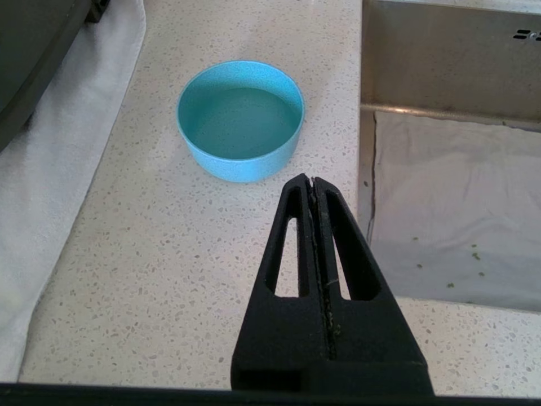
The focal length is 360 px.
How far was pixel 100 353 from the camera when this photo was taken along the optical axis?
0.946 ft

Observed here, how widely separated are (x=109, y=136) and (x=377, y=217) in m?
0.297

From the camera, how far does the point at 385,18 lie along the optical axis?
416 mm

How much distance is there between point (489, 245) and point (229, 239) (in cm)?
28.0

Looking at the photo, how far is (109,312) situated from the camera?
0.302 meters

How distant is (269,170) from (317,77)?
15.2 centimetres

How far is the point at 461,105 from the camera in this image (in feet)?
1.580

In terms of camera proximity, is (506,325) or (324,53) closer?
(506,325)

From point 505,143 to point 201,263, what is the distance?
0.408m

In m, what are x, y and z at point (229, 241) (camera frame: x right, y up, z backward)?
(-0.037, -0.035, -0.328)

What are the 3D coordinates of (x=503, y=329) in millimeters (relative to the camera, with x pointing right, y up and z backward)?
(192, -104, -293)

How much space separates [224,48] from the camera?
442mm

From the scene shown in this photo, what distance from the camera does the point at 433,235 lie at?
38.4 centimetres

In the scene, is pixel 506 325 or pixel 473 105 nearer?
pixel 506 325

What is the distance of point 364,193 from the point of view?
413 mm

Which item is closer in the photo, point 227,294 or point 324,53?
point 227,294

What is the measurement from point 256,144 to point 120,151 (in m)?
0.138

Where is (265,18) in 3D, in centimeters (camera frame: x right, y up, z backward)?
(-0.7, 23.7, -46.7)

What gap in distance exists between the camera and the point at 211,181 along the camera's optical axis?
1.169ft

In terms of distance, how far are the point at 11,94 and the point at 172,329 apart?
244mm

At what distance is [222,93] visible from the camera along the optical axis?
37.0cm
